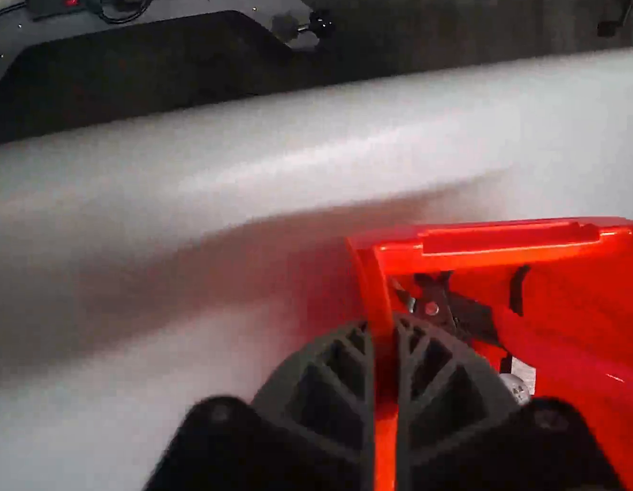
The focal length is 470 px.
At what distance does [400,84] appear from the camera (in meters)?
0.17

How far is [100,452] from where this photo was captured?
14.4cm

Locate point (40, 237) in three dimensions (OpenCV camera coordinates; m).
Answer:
(-0.072, -0.001, 0.123)

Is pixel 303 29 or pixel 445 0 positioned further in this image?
pixel 445 0

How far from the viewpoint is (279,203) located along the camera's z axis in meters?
0.15

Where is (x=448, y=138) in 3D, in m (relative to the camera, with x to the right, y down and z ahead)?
(0.052, -0.042, 0.179)

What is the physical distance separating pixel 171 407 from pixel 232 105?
0.321 ft

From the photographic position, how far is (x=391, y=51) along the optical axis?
1.13m

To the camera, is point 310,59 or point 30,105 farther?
point 310,59

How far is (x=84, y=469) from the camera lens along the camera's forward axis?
143mm

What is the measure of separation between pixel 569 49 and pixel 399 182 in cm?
167.9

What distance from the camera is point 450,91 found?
0.18m

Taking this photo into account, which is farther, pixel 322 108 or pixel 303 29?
pixel 303 29

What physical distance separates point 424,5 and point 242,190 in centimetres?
121.0

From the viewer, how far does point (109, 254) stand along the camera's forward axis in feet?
0.43

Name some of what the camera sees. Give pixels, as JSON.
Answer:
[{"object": "red-handled cutters", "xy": [607, 379]}]

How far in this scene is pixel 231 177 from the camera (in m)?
0.14

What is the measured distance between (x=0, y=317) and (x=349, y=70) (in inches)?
42.19
